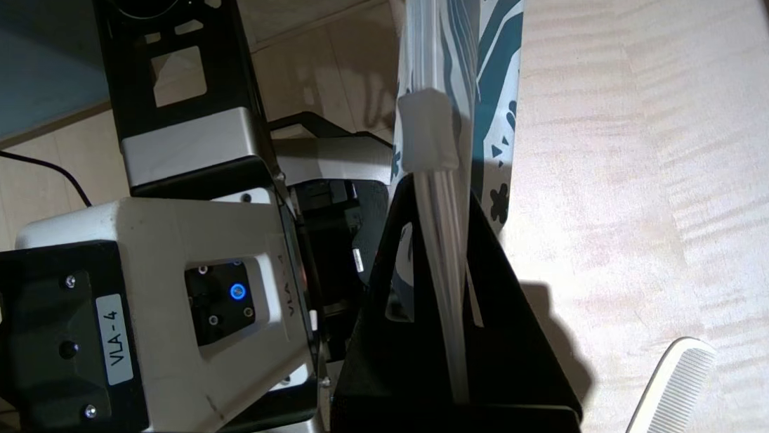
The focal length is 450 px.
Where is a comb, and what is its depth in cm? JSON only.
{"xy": [669, 390], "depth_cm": 25.4}
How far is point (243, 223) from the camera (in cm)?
38.0
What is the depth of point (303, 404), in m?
0.440
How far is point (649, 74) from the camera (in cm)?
26.9
